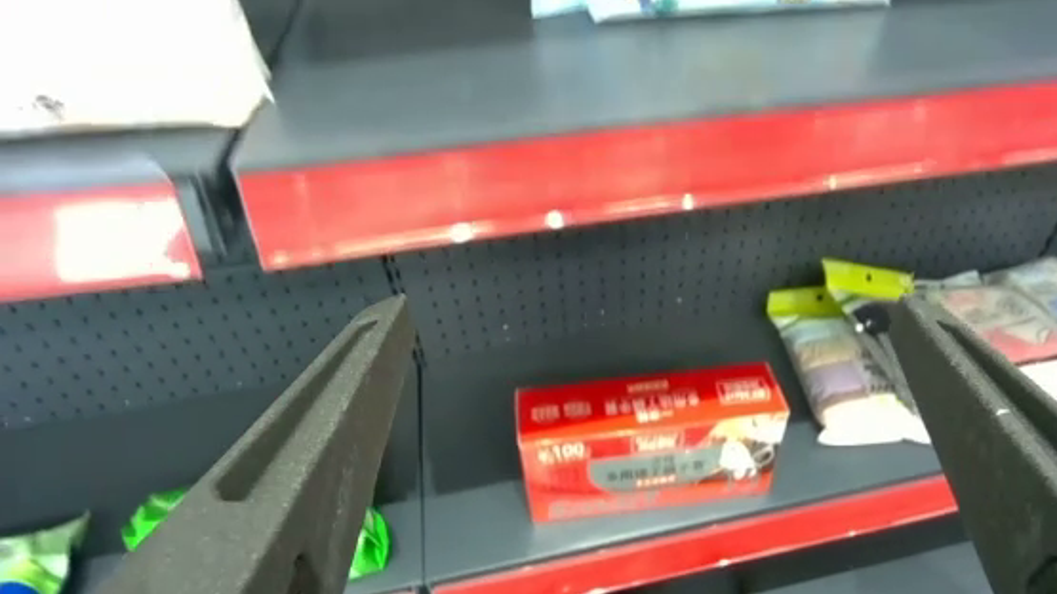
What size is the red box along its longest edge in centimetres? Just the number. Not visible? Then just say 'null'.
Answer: 23.5
